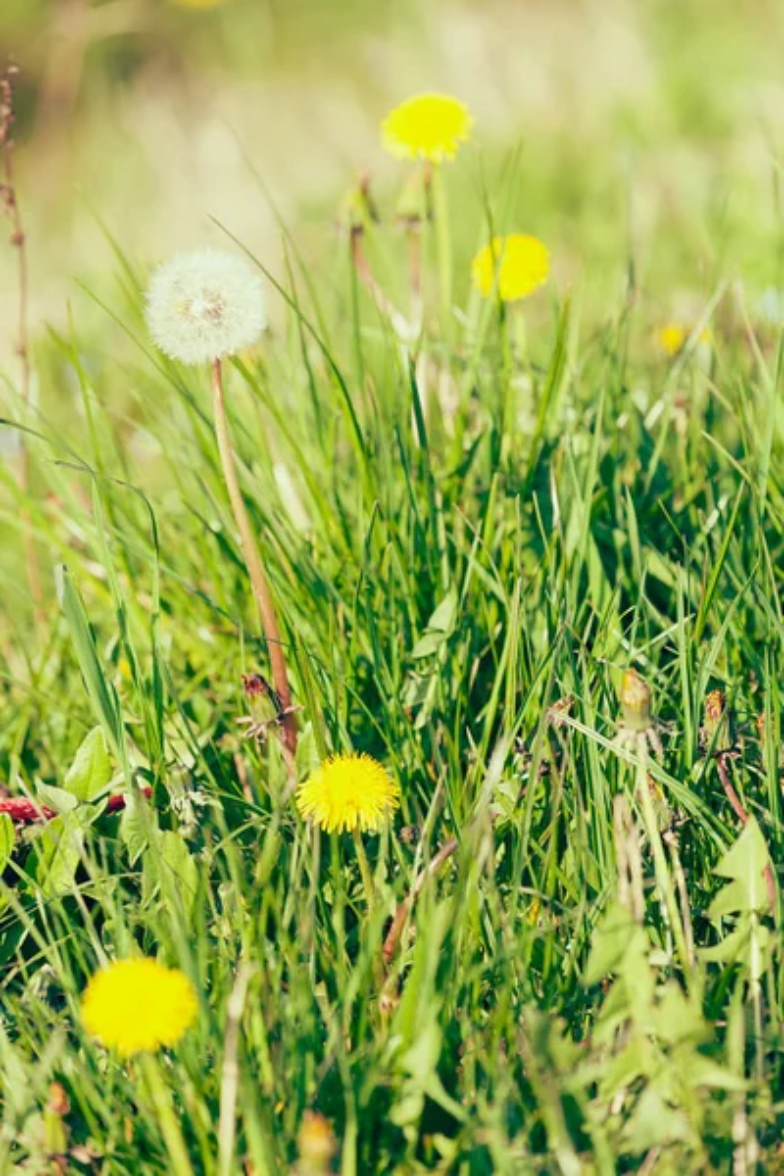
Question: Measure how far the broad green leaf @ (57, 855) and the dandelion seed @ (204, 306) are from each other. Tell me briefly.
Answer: I get 213mm.

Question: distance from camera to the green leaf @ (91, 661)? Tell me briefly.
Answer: The depth is 724mm.

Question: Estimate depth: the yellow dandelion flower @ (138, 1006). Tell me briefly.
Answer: The depth is 621mm.

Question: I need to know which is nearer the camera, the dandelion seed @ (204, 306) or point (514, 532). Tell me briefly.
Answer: The dandelion seed @ (204, 306), it seems.

